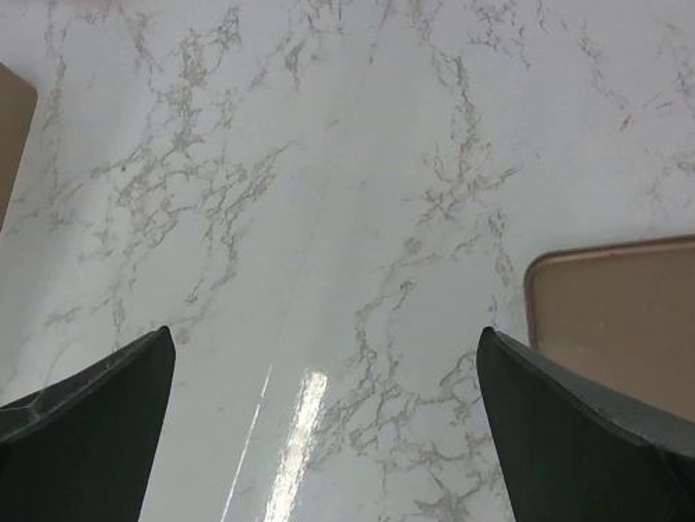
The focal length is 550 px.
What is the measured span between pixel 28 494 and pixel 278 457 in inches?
12.60

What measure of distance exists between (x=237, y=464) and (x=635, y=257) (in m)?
0.306

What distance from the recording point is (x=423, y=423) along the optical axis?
363 mm

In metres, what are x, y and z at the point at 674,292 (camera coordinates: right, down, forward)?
(0.206, 0.020, 0.348)

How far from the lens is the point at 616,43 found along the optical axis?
0.414 meters

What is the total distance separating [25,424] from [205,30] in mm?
514

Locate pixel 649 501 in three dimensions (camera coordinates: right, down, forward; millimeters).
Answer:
(39, 31, 71)

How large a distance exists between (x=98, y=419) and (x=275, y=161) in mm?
374

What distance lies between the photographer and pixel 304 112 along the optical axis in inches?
18.32

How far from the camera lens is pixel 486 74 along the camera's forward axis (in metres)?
0.433

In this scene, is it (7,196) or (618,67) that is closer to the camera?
(618,67)

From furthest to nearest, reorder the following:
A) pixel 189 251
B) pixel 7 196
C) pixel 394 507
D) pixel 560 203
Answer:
pixel 7 196, pixel 189 251, pixel 560 203, pixel 394 507

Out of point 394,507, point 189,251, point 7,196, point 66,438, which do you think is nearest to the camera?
point 66,438

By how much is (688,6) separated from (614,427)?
443 mm

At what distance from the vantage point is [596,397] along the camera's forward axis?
0.097 metres

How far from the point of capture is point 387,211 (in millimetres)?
417

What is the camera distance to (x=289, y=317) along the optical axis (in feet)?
1.346

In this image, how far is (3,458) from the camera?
7.2 centimetres

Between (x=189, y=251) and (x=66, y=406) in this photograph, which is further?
(x=189, y=251)

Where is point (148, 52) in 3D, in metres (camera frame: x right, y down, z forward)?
(-0.198, -0.207, 0.535)

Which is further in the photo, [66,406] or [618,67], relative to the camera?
[618,67]

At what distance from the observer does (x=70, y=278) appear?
1.555 ft

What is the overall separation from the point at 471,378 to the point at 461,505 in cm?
8.0
